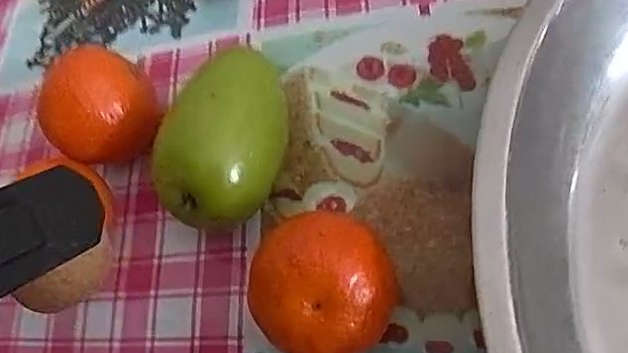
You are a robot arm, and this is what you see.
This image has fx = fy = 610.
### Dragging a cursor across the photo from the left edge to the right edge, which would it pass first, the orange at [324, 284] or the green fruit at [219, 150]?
the green fruit

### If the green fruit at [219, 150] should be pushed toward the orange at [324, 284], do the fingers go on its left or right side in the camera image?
left

